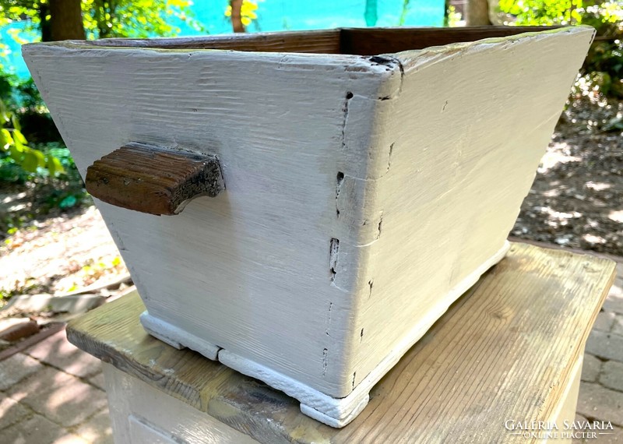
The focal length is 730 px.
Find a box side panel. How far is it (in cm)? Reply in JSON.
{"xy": [264, 204], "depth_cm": 55.1}
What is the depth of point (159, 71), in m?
0.550
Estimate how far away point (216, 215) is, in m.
0.583
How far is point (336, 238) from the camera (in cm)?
53.2
